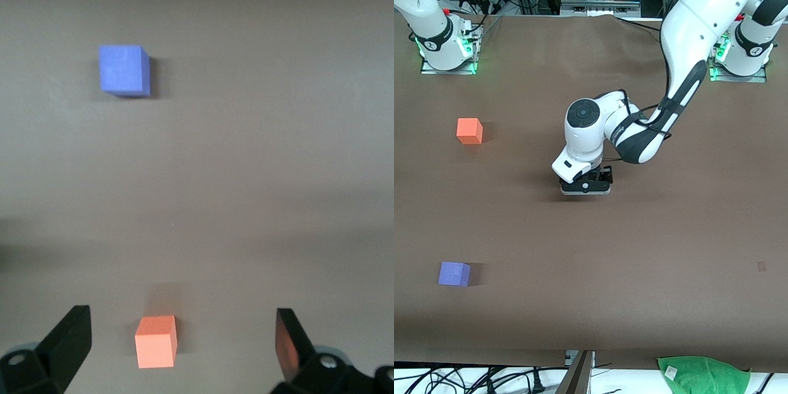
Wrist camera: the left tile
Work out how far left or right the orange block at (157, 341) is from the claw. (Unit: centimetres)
7.0 centimetres left.
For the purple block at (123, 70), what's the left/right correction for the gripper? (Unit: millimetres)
104 millimetres left.
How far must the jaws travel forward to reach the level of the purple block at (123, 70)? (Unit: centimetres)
30.7 centimetres.
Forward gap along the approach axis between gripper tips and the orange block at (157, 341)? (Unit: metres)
0.346 metres.
